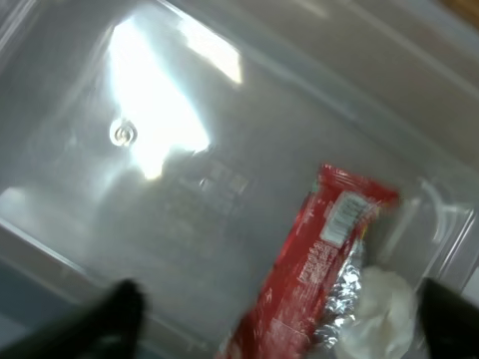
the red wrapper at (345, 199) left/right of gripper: right
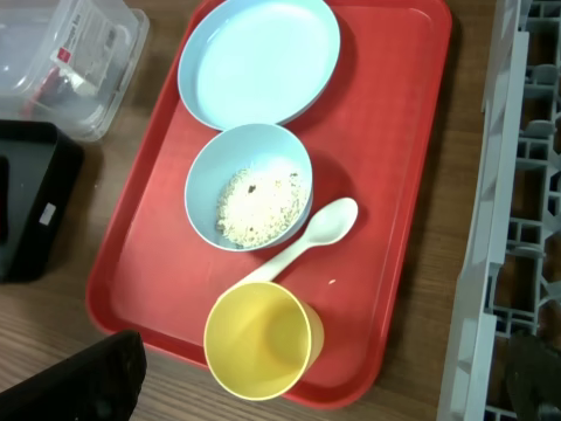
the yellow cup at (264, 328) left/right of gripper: left
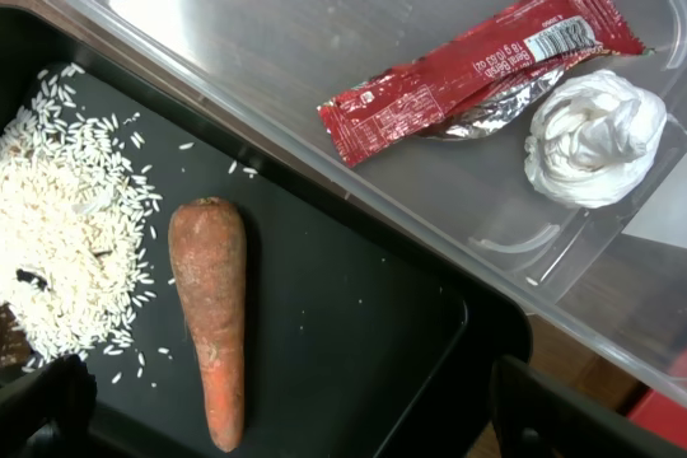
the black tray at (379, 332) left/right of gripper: right
